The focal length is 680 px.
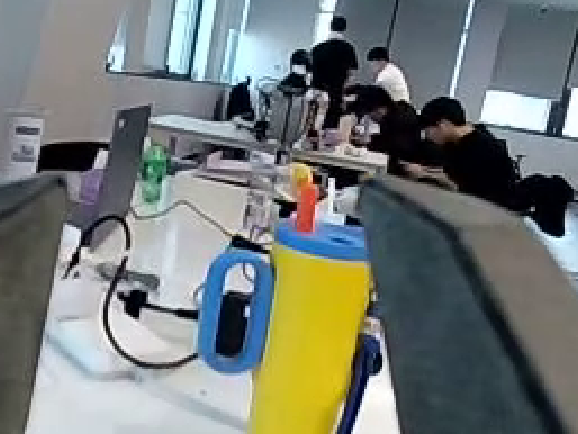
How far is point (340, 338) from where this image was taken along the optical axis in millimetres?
530

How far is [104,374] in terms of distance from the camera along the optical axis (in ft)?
2.206

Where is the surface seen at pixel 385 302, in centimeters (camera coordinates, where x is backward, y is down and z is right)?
(-9.5, 1.1, 1.3)

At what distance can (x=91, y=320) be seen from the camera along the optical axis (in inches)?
28.77

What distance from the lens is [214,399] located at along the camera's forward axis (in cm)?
68.1

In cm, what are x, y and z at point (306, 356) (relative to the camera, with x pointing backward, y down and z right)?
(-53.0, 10.5, 1.2)

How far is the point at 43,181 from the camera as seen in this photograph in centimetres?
9.2

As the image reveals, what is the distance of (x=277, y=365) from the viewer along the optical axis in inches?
21.19

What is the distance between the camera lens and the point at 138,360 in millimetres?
693

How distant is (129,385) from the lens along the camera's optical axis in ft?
2.194

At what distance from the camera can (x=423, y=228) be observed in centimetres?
8.1
